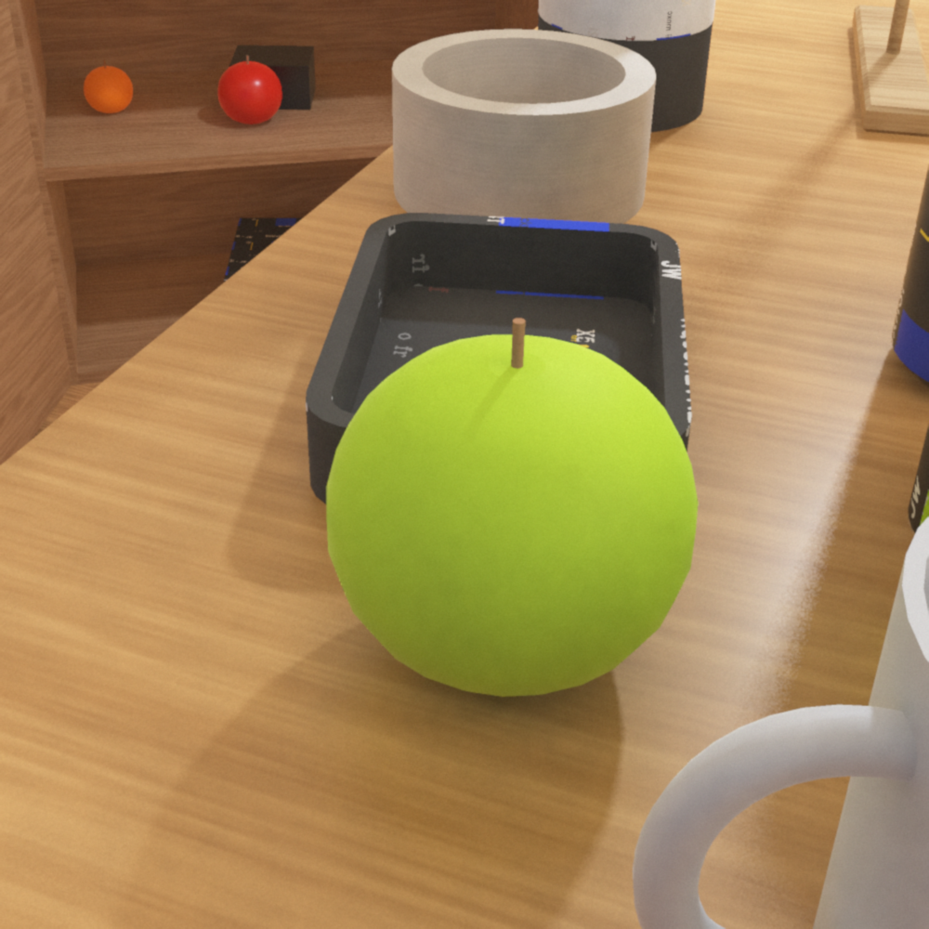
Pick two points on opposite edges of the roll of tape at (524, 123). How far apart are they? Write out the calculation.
Actual span ≈ 9.5 cm
Opposite edges: (393, 117), (650, 130)
Span in the image = √((650 − 393)² + (130 − 117)²) = 257 px
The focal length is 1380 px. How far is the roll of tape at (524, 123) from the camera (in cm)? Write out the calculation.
Depth = focal length × actual span ÷ span in the image = 1380 × 9.5 ÷ 257 = 51.0 cm
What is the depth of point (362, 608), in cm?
28.3
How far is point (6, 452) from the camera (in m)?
1.576
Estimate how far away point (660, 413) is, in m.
0.286
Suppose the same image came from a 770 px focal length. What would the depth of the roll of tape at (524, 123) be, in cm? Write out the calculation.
Depth = focal length × actual span ÷ span in the image = 770 × 9.5 ÷ 257 = 28.5 cm
